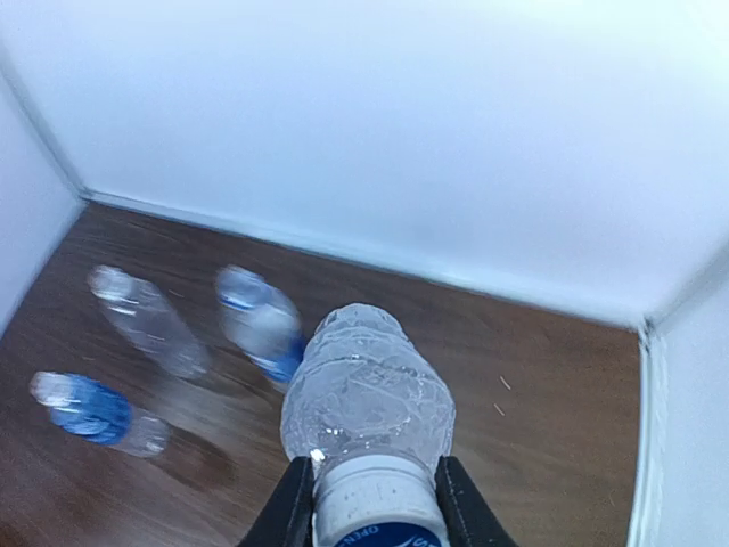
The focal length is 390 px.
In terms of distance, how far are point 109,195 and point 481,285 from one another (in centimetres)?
75.9

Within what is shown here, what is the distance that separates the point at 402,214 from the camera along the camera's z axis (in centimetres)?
51.3

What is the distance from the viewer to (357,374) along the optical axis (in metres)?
0.13

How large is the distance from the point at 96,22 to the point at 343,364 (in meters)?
0.55

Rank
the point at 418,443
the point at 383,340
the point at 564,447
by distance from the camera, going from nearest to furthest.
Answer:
the point at 418,443
the point at 383,340
the point at 564,447

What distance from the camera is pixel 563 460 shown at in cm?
40.7

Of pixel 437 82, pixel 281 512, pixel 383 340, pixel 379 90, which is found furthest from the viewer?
pixel 379 90

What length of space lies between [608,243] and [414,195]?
264 mm

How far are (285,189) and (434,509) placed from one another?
1.688 feet

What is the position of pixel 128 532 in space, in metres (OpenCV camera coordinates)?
(-0.316, 0.341, 0.355)

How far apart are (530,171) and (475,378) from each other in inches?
10.45

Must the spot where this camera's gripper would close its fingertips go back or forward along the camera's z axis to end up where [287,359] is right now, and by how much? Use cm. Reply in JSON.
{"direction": "forward", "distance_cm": 28.9}

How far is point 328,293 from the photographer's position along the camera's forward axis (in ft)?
1.80

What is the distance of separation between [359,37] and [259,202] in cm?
32.5

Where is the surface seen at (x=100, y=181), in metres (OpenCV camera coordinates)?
(-0.569, -0.189, 0.666)

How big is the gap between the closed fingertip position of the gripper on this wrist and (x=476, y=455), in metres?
0.39

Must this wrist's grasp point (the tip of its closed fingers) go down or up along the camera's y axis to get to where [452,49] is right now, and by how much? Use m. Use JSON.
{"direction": "up", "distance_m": 0.256}

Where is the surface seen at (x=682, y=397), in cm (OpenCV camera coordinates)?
(44.6, 17.9, 40.4)

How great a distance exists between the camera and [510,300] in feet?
1.76

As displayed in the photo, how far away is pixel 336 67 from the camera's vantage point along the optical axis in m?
0.35

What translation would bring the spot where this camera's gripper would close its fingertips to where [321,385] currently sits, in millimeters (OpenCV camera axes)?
(-18, -16, 34)

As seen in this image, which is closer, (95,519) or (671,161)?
(671,161)

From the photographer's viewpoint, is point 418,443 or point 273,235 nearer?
point 418,443

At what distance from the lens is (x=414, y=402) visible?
4.49 inches

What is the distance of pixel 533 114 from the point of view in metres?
0.33

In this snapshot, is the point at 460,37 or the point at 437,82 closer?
the point at 460,37

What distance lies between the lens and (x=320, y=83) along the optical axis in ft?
1.23
